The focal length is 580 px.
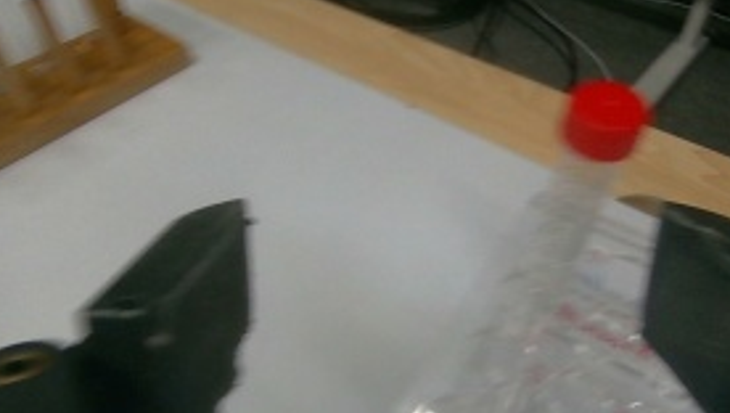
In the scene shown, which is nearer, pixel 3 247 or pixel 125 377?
pixel 125 377

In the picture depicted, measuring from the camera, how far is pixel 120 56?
359 millimetres

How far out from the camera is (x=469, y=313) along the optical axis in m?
0.250

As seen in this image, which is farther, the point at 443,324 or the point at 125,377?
the point at 443,324

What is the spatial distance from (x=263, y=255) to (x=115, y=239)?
7.5cm

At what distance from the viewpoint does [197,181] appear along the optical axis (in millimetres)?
313

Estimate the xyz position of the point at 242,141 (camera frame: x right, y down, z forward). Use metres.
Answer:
(-0.070, -0.037, 0.335)

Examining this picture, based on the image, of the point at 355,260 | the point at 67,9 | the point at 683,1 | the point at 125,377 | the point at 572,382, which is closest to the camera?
the point at 125,377

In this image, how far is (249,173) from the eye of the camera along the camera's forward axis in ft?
1.037

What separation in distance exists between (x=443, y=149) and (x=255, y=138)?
0.355ft

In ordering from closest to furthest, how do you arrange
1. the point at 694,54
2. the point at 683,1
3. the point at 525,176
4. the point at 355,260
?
the point at 355,260, the point at 525,176, the point at 694,54, the point at 683,1

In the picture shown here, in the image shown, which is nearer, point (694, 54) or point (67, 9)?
point (67, 9)

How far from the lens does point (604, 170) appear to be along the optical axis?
147 millimetres

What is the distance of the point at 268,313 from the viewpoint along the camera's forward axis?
0.836 ft

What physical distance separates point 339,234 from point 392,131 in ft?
0.272

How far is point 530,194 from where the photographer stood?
0.298 m

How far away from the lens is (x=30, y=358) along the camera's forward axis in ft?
0.210

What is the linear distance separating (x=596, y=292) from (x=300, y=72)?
232mm

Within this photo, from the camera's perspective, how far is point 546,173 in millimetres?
308

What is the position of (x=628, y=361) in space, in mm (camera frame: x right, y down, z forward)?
(105, 62, 225)

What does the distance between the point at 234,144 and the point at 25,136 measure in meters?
0.114

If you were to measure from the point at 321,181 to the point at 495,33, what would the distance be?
55.77 inches

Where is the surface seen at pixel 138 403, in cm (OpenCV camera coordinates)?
(-2.6, 2.3, 6.7)
